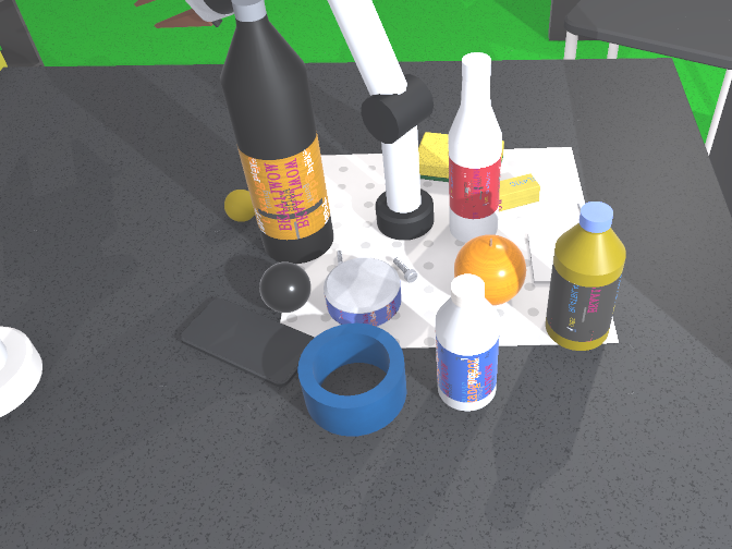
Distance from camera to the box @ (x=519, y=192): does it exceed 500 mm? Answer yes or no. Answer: yes
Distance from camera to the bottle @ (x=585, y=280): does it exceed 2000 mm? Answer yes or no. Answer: no
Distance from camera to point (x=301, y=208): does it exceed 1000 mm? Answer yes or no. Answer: no
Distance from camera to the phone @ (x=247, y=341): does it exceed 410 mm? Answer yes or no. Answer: yes
